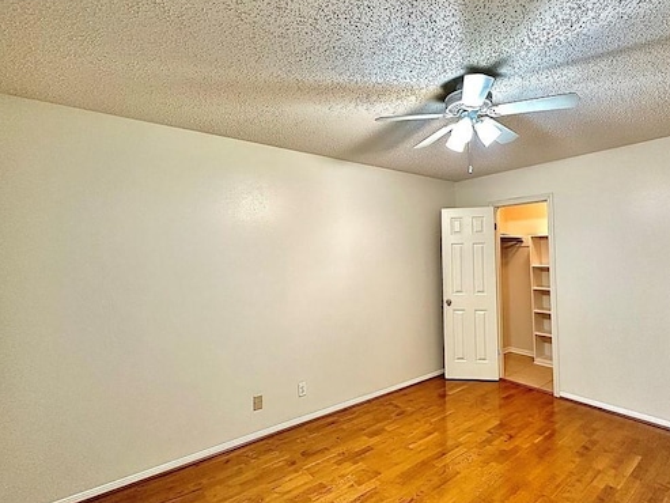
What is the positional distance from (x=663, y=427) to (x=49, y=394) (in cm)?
436

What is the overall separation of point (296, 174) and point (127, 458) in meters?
2.36

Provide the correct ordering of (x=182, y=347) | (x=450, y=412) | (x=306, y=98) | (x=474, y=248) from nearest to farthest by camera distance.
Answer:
(x=306, y=98)
(x=182, y=347)
(x=450, y=412)
(x=474, y=248)

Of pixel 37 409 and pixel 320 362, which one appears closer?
pixel 37 409

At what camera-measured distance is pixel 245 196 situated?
2.93m

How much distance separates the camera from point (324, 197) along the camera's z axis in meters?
3.37

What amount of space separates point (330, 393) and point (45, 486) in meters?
1.98

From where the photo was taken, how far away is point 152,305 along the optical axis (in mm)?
2544

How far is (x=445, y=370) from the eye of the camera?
13.9 ft

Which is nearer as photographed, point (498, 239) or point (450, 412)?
point (450, 412)

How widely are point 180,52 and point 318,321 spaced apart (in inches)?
90.7

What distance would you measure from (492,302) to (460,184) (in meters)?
1.53

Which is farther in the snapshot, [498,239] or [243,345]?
[498,239]

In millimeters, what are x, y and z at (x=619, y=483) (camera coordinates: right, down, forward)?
(1761, 1432, 2100)

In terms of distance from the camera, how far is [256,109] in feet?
7.63

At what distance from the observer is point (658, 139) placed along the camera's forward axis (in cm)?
275

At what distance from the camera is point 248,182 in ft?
9.69

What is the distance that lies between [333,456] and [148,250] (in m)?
1.94

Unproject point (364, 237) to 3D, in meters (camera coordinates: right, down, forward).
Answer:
(0.32, -0.15, 3.66)

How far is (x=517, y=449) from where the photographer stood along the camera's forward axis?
8.39ft

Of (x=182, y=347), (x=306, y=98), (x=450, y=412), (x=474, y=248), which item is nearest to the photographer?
(x=306, y=98)

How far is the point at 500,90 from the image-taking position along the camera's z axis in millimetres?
1988

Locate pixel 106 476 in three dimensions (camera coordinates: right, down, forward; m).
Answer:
(-1.39, 1.39, 2.37)
